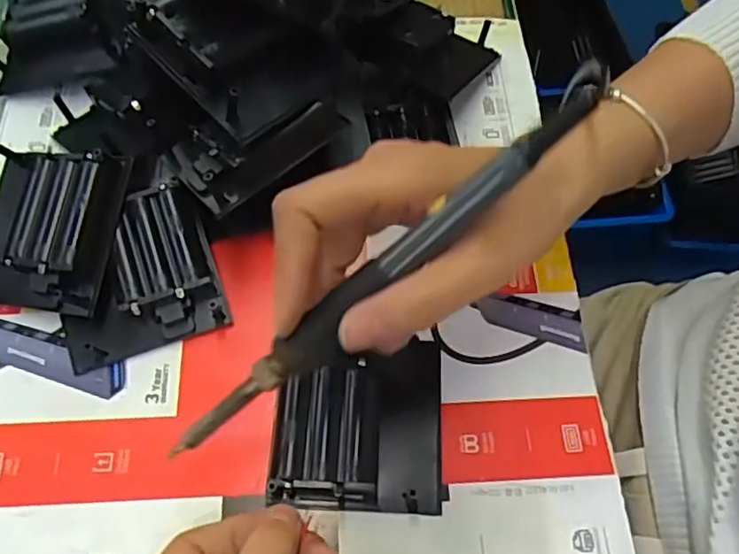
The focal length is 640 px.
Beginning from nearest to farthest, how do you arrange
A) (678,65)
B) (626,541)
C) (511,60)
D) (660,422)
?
(626,541), (678,65), (660,422), (511,60)

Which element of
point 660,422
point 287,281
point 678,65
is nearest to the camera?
point 287,281

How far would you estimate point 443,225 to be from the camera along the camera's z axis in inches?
8.90

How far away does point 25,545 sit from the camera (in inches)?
10.75

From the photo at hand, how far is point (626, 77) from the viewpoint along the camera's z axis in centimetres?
32.4

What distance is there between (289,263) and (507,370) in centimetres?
13.8

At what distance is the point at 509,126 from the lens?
0.380 m

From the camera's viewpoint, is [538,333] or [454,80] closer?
[538,333]

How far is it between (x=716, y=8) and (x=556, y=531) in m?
0.284

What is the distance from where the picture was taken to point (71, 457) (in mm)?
290

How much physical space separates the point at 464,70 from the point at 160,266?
0.202 meters

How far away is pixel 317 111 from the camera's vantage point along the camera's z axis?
0.304m

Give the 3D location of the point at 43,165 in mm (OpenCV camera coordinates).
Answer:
(-158, -54, 310)

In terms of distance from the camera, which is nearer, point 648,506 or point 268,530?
point 268,530

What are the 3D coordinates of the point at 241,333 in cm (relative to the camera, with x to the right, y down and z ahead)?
(-6.4, 2.8, 32.1)

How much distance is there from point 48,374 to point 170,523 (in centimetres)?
9.5

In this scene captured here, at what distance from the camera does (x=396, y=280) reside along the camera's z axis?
231 mm

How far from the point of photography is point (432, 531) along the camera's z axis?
27.9 cm

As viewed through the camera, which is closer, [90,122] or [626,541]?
[626,541]

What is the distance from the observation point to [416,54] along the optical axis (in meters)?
0.352

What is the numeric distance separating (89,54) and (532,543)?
34.9 cm

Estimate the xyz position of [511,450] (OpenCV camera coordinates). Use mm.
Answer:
(66, 80, 295)

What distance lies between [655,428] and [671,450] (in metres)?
0.014
